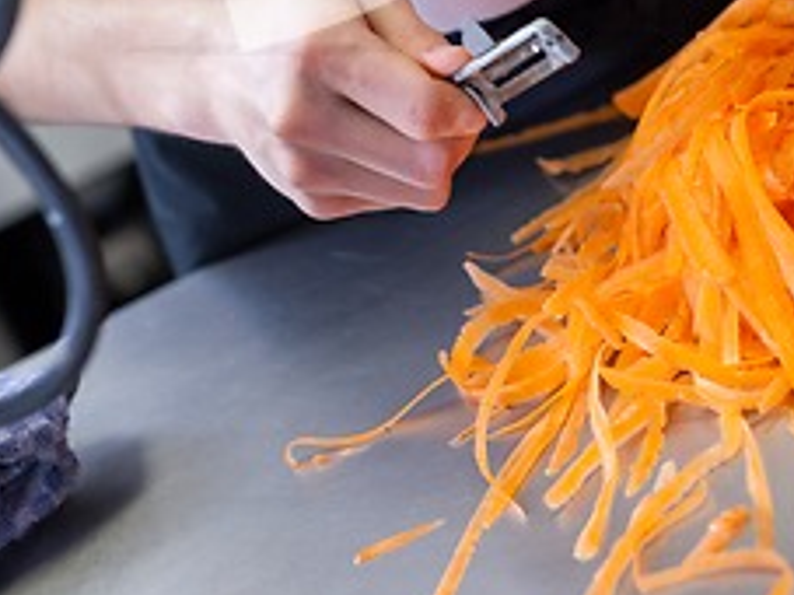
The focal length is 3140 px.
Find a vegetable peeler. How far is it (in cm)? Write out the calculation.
Position in the image: (512, 64)
Edges: (459, 85), (564, 36)
Size in the image = √((564 - 459)² + (85 - 36)²) = 116 px
Physical size ≈ 4.7 cm
Depth = focal length · physical size / size in the image = 3140 · 4.7 / 116 = 127.2 cm
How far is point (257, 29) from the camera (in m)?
1.308
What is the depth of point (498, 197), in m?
1.565
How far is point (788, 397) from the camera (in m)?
1.304
